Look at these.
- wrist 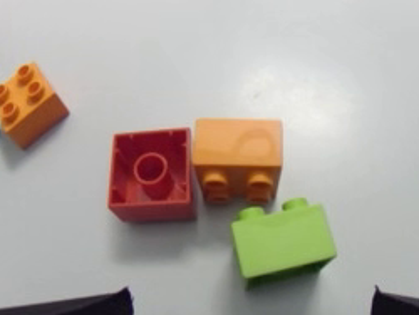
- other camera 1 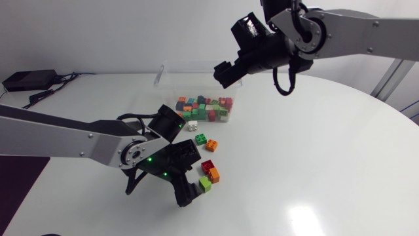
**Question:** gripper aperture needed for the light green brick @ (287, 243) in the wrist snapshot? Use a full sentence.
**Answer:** For the light green brick @ (287, 243) in the wrist snapshot, the width is 2.1 cm.

